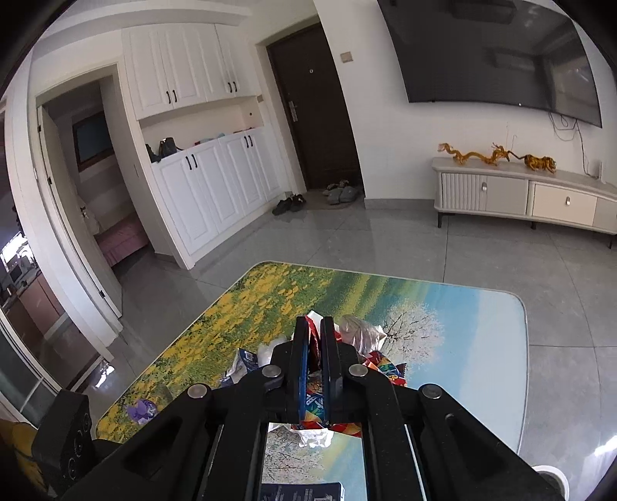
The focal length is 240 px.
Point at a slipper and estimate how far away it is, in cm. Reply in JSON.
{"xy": [284, 205], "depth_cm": 236.8}
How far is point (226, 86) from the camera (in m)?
1.795
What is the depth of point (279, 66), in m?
2.037
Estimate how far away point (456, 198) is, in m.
1.232
